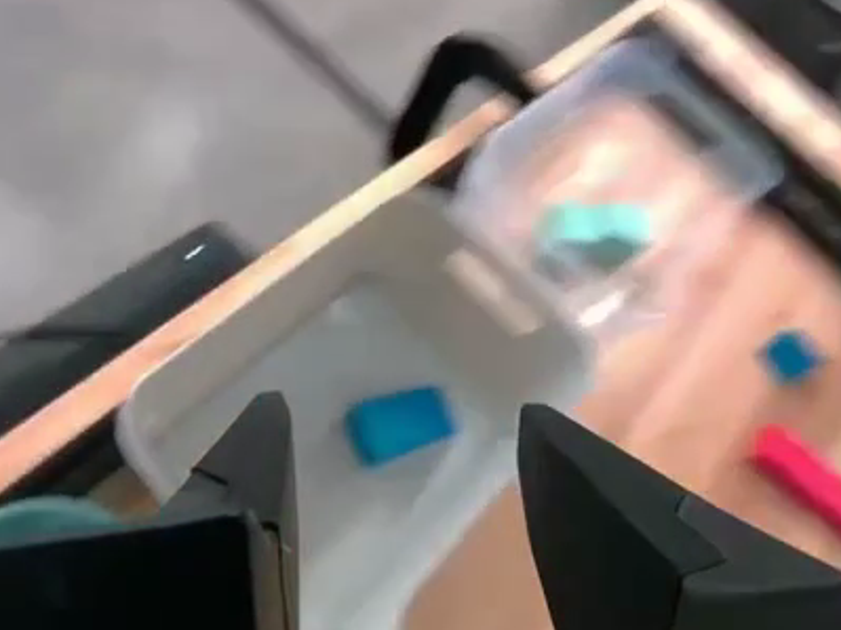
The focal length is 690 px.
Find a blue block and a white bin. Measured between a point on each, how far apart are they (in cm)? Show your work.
Blue block: at (399, 422), depth ≈ 35.5 cm
White bin: at (403, 312), depth ≈ 40.2 cm
Gap across the image ≈ 5.7 cm
Depth gap = 40.2 − 35.5 = 4.7 cm
Distance = √(gap across the image² + depth gap²) = √(5.7² + 4.7²) = 7.4 cm
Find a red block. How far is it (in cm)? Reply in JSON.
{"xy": [787, 460], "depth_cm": 43.0}
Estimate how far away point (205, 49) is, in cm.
155.3
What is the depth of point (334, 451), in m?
0.354
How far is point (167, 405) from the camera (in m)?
0.305
